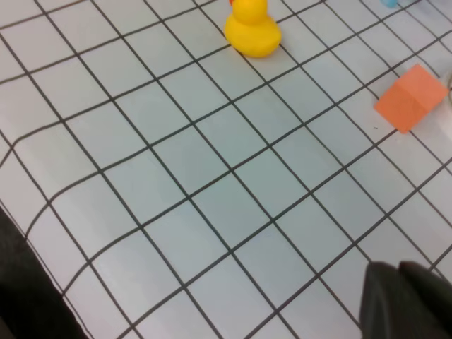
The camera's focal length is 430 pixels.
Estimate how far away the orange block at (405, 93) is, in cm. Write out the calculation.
Physical size ≈ 3.7 cm
Opposite edges: (394, 82), (427, 114)
Apparent size = √((427 - 394)² + (114 - 82)²) = 46 px
Distance from the camera = focal length · physical size / apparent size = 430 · 3.7 / 46 = 34.6 cm
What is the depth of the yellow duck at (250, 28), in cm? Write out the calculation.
Physical size ≈ 4.7 cm
Opposite edges: (224, 28), (279, 28)
Apparent size = 279 - 224 = 55 px
Distance from the camera = focal length · physical size / apparent size = 430 · 4.7 / 55 = 36.7 cm
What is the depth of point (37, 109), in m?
0.303
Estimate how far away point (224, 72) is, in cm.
35.8
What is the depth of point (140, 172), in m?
0.300
